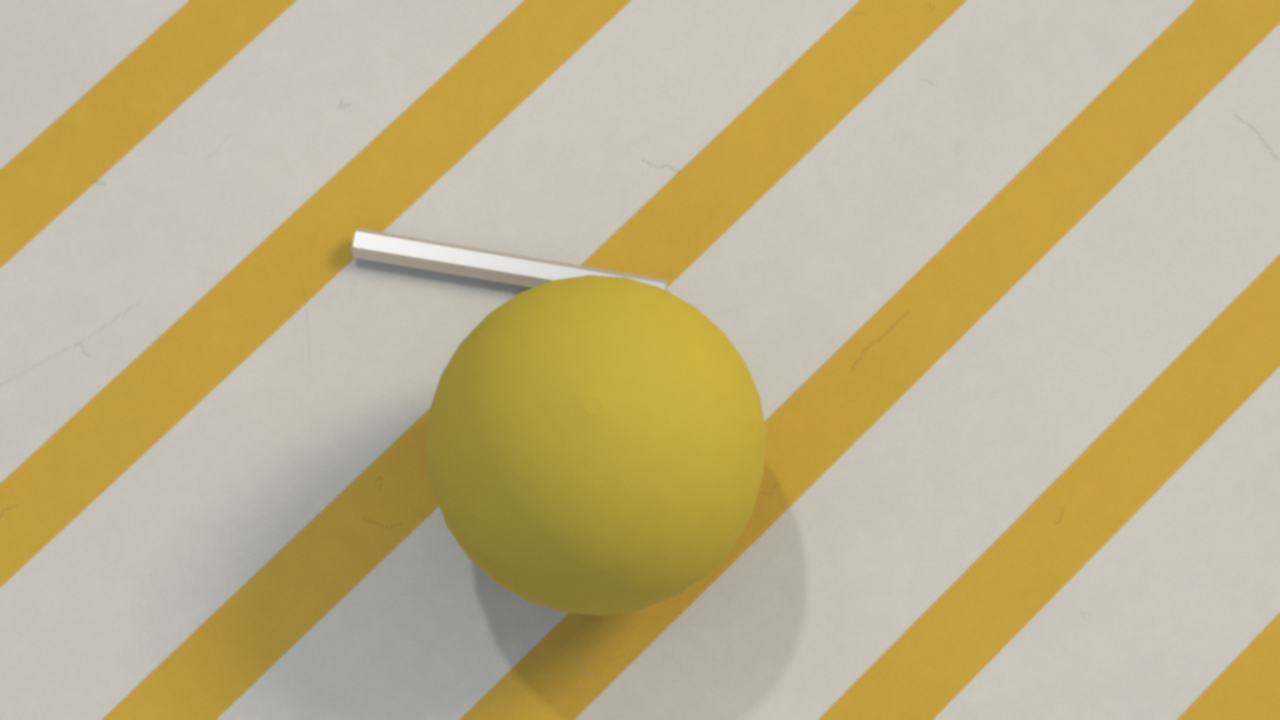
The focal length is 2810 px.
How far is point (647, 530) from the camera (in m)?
0.365
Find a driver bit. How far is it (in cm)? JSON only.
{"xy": [472, 261], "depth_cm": 41.2}
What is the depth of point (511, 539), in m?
0.368
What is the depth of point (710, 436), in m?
0.367
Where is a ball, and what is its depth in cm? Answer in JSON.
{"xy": [596, 445], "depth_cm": 36.2}
